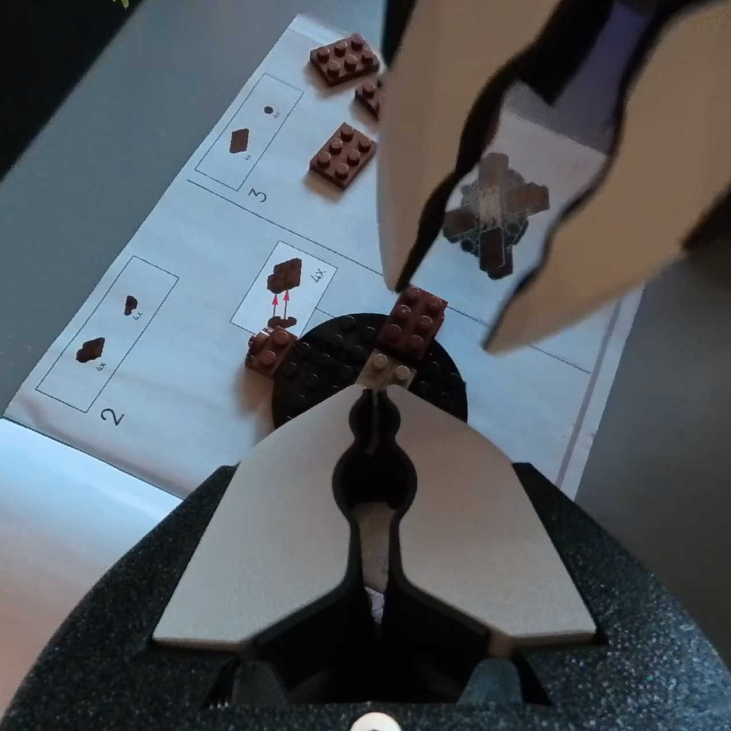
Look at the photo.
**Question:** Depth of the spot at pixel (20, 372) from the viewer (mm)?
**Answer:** 149mm.

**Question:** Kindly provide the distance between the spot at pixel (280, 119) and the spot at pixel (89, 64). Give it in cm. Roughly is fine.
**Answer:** ~7cm

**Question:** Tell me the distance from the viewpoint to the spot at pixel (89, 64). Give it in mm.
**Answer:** Roughly 193mm.

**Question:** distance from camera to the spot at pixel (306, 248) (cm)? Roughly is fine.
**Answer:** 18cm or so.

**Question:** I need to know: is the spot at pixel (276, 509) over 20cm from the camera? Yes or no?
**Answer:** no

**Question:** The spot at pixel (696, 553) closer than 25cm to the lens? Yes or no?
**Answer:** yes

